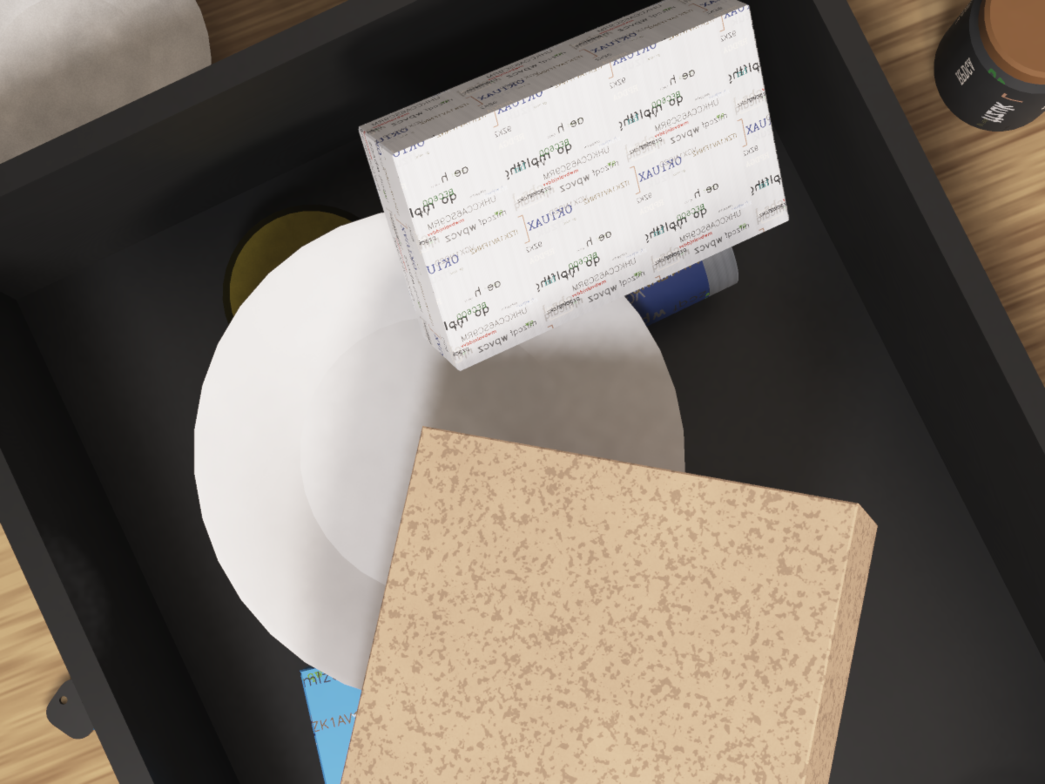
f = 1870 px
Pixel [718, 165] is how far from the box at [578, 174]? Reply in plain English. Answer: As the crow flies, the box at [578, 174] to pixel [718, 165] is 6.7 cm.
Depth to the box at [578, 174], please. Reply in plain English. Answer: In camera coordinates, the box at [578, 174] has a depth of 76.8 cm.
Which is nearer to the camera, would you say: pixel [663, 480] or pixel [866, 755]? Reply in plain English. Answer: Of pixel [663, 480] and pixel [866, 755], the shallower in depth is pixel [663, 480].
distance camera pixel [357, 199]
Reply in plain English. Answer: Pixel [357, 199] appears at a camera distance of 92.9 cm.
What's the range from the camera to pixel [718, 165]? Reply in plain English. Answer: The camera depth at pixel [718, 165] is 79.6 cm.
